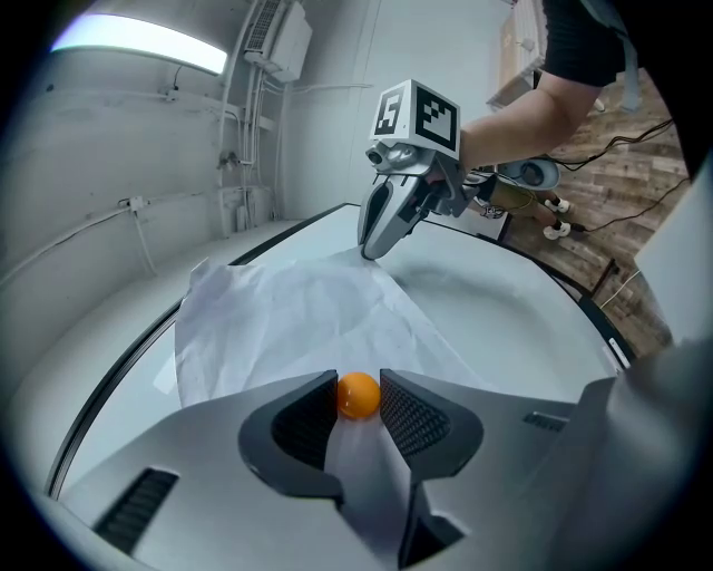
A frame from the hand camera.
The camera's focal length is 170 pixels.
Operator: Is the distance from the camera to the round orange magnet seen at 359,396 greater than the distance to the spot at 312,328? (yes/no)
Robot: no
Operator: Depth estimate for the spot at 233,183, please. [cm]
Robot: 130.3
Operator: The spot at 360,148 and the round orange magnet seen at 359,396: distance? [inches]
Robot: 90.3
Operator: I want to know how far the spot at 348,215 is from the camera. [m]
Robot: 0.486
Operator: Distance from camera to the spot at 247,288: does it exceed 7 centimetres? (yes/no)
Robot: yes
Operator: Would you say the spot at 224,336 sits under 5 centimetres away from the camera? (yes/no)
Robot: no
